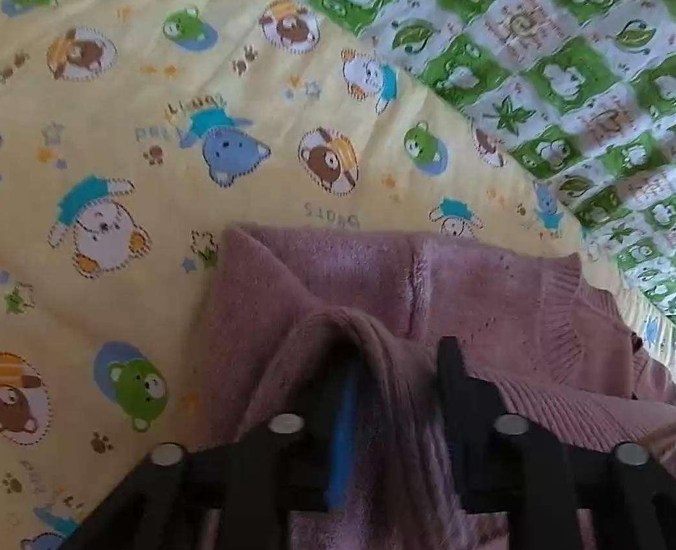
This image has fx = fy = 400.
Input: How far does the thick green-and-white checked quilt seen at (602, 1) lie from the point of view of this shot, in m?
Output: 0.136 meters
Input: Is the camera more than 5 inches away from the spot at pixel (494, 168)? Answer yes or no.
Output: yes
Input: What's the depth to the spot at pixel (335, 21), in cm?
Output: 17.4 centimeters
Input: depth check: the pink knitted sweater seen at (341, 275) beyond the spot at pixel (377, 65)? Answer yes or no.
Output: no
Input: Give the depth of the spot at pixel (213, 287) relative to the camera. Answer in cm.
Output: 12.4 centimeters
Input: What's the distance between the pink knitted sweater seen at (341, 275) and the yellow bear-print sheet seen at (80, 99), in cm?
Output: 11.3 centimeters
